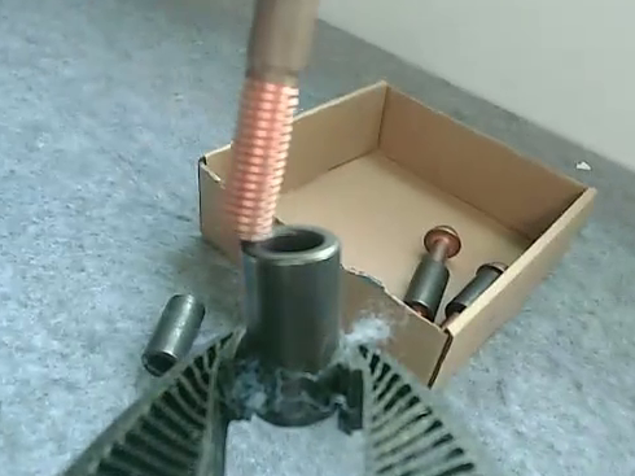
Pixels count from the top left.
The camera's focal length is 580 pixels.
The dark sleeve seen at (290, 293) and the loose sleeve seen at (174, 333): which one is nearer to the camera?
The dark sleeve.
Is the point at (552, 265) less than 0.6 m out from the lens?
Yes.
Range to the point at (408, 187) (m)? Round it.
0.38 m.
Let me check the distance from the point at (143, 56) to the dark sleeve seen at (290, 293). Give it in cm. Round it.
45 cm.
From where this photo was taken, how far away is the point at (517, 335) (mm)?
295 mm.
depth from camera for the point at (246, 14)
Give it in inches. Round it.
23 in.
